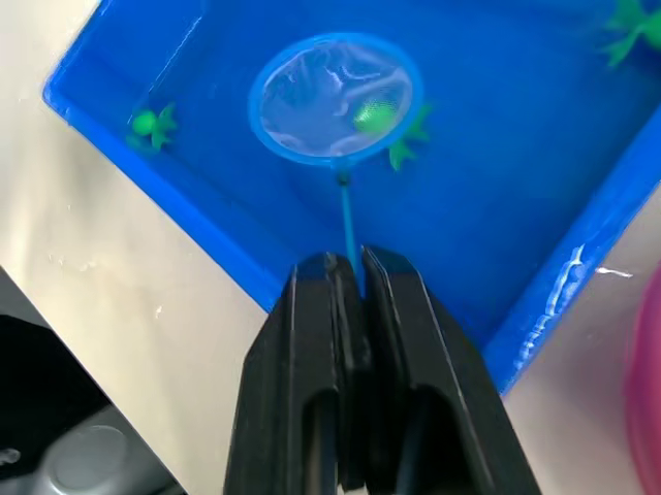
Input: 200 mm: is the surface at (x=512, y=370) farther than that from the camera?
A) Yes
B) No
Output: B
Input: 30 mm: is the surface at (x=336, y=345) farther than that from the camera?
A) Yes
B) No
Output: A
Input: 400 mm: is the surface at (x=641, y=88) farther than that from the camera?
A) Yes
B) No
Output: B
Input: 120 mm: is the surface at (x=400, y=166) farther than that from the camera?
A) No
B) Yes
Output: B
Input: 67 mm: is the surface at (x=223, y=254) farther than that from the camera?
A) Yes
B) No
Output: A
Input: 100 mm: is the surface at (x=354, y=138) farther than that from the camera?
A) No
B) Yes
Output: B
